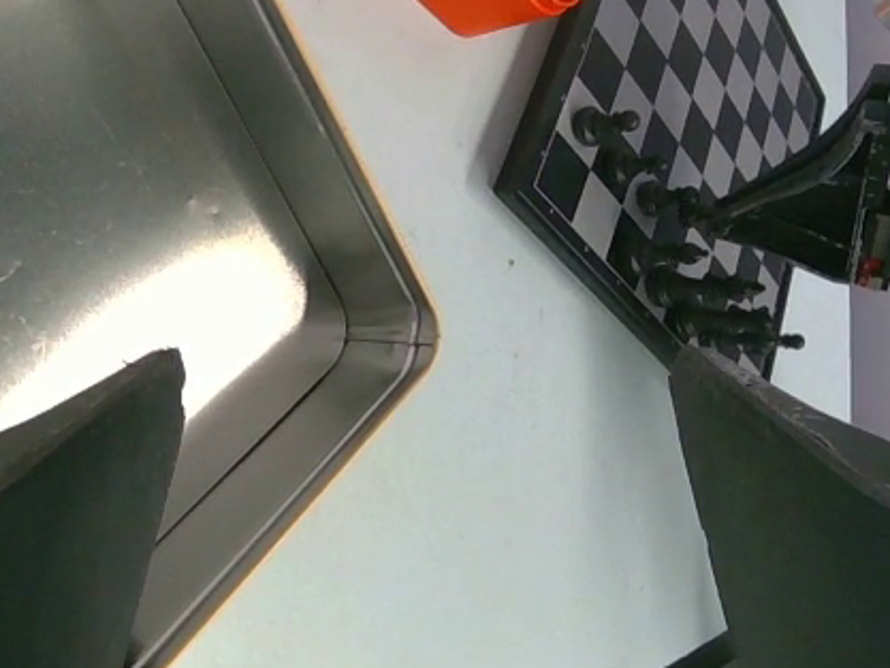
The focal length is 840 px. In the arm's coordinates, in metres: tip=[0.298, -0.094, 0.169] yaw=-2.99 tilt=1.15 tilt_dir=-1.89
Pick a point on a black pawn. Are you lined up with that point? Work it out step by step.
Black pawn: pixel (596, 131)
Where the gripper would land if it went straight down: (71, 327)
Error right in the picture ≈ 0.253 m
Error up in the picture ≈ 0.094 m
Picture right, in the arm's axes = (cos(yaw), sin(yaw)) = (cos(-2.99), sin(-2.99)) = (-0.989, -0.151)
Picture up, in the arm's axes = (-sin(yaw), cos(yaw)) = (0.151, -0.989)
Move = error right * picture right + error up * picture up = 0.253 * (-0.989, -0.151) + 0.094 * (0.151, -0.989) = (-0.236, -0.131) m
New position = tip + move = (0.298, -0.094) + (-0.236, -0.131) = (0.062, -0.225) m
Distance to move = sqrt((-0.236)^2 + (-0.131)^2) = 0.270 m
Lined up (within 0.02 m)? 0.270 >= 0.02, so no
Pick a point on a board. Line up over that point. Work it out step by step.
Board: pixel (677, 37)
Where the gripper would land if it went straight down: (71, 327)
Error right in the picture ≈ 0.361 m
Error up in the picture ≈ 0.170 m
Picture right, in the arm's axes = (cos(yaw), sin(yaw)) = (cos(-2.99), sin(-2.99)) = (-0.989, -0.151)
Picture up, in the arm's axes = (-sin(yaw), cos(yaw)) = (0.151, -0.989)
Move = error right * picture right + error up * picture up = 0.361 * (-0.989, -0.151) + 0.170 * (0.151, -0.989) = (-0.331, -0.223) m
New position = tip + move = (0.298, -0.094) + (-0.331, -0.223) = (-0.033, -0.317) m
Distance to move = sqrt((-0.331)^2 + (-0.223)^2) = 0.399 m
Lined up already (within 0.02 m)? 0.399 >= 0.02, so no
